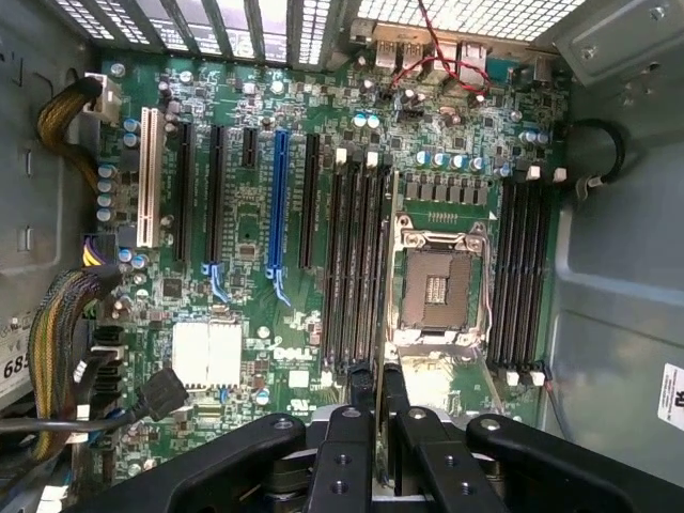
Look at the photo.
Is point (84,423) more distant from the camera than 0.4 m? Answer yes or no. No.
Please tell me whether point (51,125) or point (195,344) is farther from the camera. point (195,344)
Which is the more faraway one, point (258,173) or point (43,269)? point (258,173)
What's the distance from my viewpoint to point (441,29)? Measure in meters. Number only. 0.253
